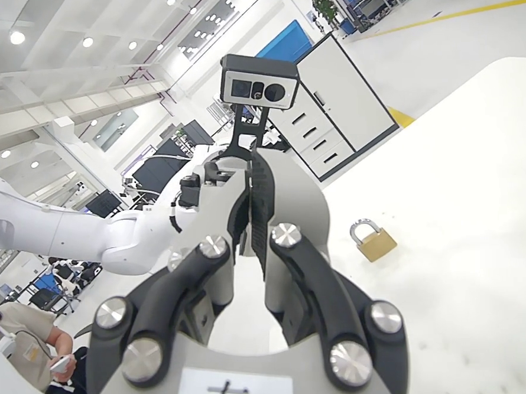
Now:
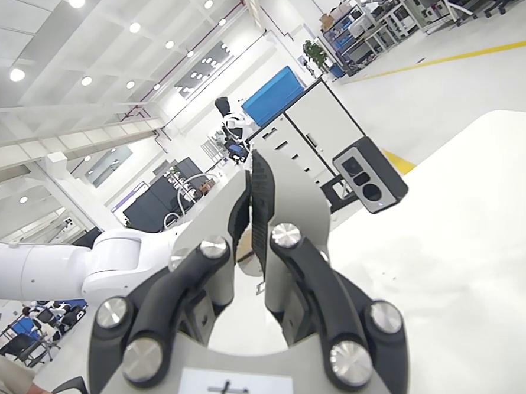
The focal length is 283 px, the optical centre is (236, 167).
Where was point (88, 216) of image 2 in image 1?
[98, 179]
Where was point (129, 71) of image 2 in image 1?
[131, 31]
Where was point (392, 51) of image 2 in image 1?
[407, 5]
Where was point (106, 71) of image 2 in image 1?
[107, 32]
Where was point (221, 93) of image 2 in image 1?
[227, 52]
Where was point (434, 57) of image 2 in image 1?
[451, 10]
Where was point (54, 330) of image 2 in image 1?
[74, 285]
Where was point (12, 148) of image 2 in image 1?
[19, 113]
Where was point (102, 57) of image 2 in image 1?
[102, 16]
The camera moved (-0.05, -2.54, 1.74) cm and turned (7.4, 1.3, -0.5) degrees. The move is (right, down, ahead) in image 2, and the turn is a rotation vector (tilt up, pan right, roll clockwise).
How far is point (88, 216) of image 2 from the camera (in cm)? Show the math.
Match in image 1: (98, 179)
Lens distortion: small
With the camera's turn undone = (98, 179) rotated by (-7.4, -1.3, 0.5) degrees = (88, 215)
Parallax in y = 215 - 216 = -1 px, too small to triangulate
Estimated depth ~ 496.5 cm
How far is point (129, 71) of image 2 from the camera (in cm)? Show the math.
Match in image 1: (131, 31)
Lens distortion: small
With the camera's turn undone = (131, 31) rotated by (-7.4, -1.3, 0.5) degrees = (130, 72)
Parallax in x = 130 - 129 = 1 px, too small to triangulate
Estimated depth ~ 593.6 cm
